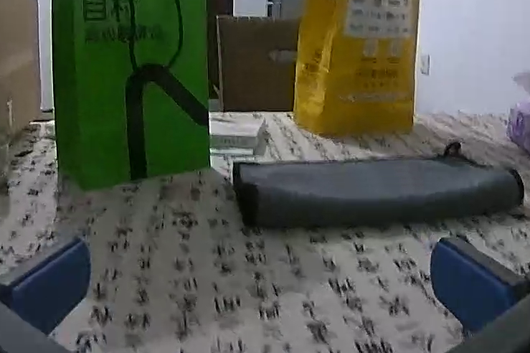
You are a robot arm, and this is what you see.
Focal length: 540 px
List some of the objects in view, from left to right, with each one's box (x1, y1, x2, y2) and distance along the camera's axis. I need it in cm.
1. cardboard box: [217, 17, 300, 111], 155.5 cm
2. folded dark gray bag: [233, 143, 524, 228], 51.8 cm

